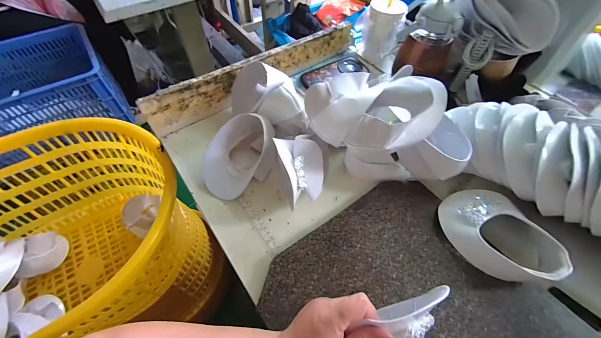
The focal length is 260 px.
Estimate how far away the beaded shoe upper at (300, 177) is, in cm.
44.0
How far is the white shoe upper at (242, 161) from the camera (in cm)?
48.3
